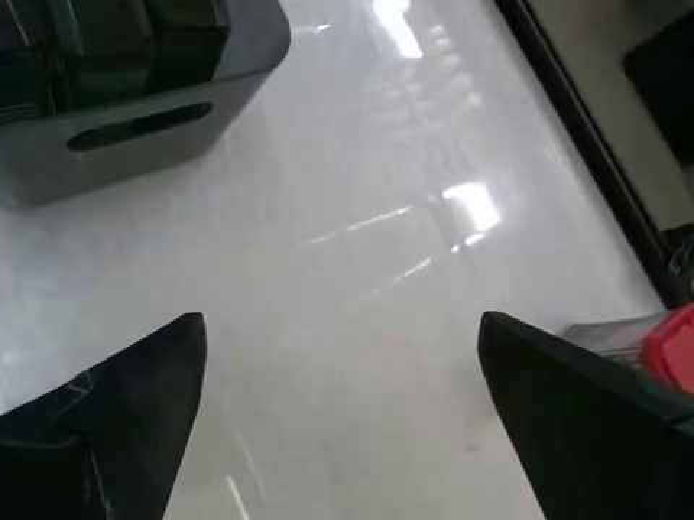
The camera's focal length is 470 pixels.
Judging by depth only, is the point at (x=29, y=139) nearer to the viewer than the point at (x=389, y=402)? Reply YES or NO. YES
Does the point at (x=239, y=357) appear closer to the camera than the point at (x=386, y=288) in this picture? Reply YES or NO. YES
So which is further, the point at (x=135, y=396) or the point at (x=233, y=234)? The point at (x=233, y=234)
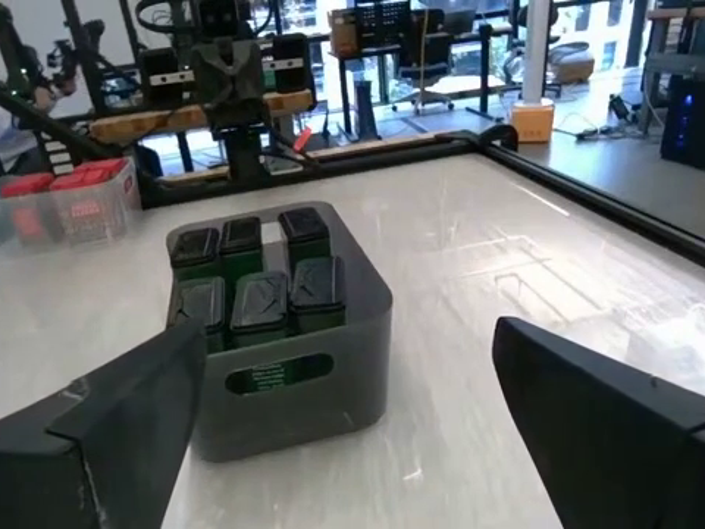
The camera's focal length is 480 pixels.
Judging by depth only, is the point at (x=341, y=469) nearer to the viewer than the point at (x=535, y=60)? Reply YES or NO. YES
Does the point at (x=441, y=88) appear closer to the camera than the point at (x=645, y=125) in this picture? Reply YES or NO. NO
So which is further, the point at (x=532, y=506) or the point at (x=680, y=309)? The point at (x=680, y=309)
